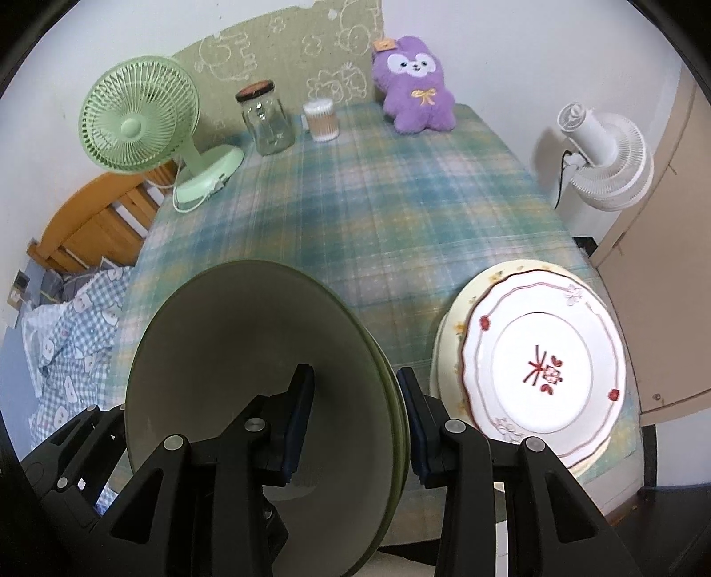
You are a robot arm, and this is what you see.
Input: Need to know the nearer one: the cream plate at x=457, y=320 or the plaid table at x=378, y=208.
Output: The cream plate, by the look of it.
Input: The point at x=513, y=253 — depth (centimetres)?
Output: 28.2 cm or so.
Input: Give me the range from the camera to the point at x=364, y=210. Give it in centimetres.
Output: Its depth is about 34.4 cm.
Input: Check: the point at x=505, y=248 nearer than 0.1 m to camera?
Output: No.
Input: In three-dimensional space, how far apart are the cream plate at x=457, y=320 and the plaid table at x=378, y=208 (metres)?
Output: I'd say 0.194 m.
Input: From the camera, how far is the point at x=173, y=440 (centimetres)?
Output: 6.3 cm from the camera.
